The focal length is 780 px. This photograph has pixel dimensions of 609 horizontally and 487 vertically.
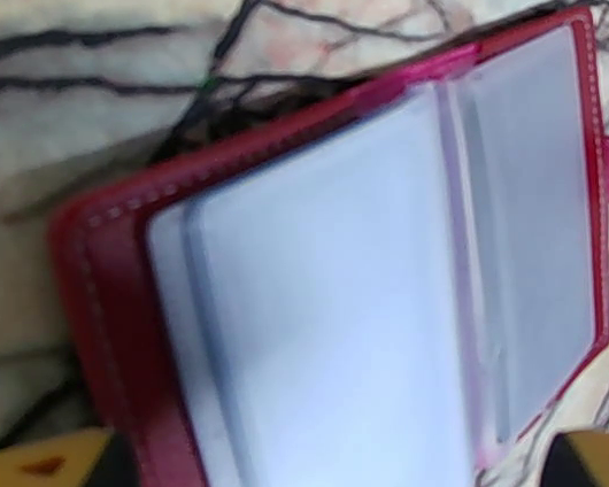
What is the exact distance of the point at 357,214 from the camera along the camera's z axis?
124 millimetres

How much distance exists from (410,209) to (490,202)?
0.031 meters

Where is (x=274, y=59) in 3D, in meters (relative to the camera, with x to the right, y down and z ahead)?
(-0.005, -0.029, 0.118)

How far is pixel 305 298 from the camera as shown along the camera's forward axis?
11.8 centimetres

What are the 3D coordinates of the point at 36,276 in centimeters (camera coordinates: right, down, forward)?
(-3.5, 0.5, 9.5)

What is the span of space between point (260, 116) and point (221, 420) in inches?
1.85

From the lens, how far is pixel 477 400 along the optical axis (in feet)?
0.538

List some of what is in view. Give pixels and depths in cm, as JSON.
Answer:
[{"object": "card holder", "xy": [362, 327], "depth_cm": 13.0}]

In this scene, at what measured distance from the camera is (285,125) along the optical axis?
0.374 ft

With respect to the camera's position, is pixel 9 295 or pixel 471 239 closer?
pixel 9 295

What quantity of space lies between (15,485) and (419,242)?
0.083 meters

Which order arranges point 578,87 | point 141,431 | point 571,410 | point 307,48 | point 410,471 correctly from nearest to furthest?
point 141,431
point 307,48
point 410,471
point 578,87
point 571,410

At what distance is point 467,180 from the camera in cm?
14.9

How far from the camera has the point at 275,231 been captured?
0.362 feet

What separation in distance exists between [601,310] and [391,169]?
117 mm

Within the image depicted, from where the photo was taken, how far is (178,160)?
0.101 metres

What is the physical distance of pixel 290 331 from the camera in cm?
11.7

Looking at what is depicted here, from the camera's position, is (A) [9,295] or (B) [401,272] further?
(B) [401,272]
